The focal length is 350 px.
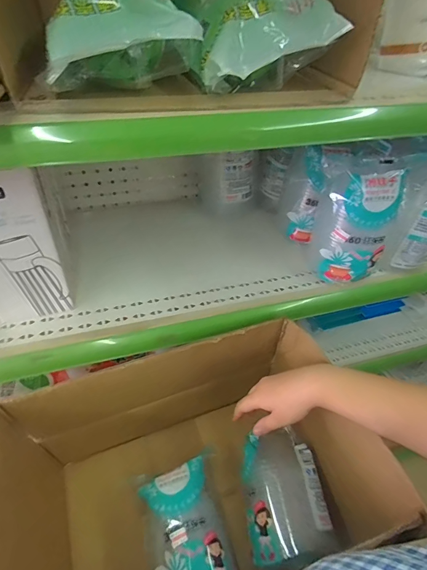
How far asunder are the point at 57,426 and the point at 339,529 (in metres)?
0.44

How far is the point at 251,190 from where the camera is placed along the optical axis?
0.67 metres

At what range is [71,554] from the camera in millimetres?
525

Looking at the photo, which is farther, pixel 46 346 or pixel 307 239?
pixel 307 239

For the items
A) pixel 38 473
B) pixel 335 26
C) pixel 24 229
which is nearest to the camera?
pixel 335 26

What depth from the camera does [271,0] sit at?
12.83 inches

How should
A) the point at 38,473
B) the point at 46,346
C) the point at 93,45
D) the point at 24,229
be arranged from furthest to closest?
the point at 38,473
the point at 46,346
the point at 24,229
the point at 93,45

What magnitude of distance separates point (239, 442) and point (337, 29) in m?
0.64

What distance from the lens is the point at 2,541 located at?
0.36 meters

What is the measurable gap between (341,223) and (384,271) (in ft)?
0.50

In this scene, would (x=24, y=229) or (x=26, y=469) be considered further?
(x=26, y=469)

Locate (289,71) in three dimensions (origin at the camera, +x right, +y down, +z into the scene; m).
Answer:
(0.073, -0.206, 0.335)

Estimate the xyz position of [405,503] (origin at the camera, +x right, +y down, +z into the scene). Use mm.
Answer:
(202, 230, 365)

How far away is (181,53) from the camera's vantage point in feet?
0.98

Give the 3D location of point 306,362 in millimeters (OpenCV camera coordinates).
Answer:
(134, 112, 498)

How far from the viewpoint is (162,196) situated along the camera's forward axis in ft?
2.41

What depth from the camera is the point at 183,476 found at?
527 mm

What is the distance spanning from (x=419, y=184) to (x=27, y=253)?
54.1 cm

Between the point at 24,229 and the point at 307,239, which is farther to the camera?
the point at 307,239

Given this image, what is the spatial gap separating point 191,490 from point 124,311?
278 millimetres

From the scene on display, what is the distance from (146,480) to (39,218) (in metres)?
0.43

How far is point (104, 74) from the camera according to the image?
275mm

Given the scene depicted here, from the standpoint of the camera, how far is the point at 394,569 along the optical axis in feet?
0.79
